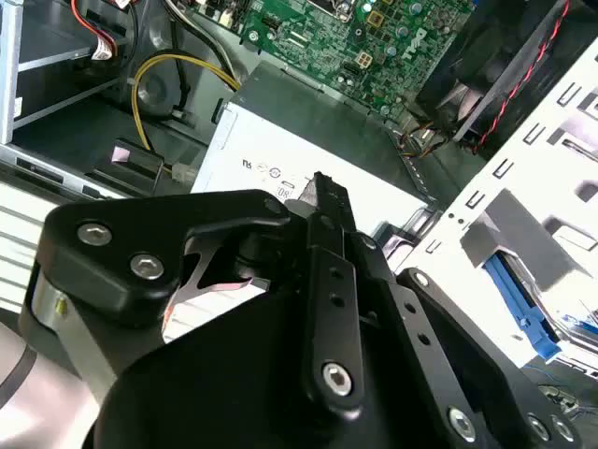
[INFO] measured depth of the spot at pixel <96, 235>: 3.0 in
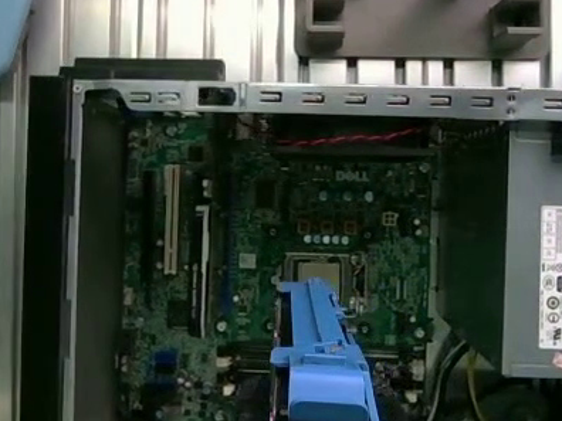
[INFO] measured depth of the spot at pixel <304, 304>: 8.5 in
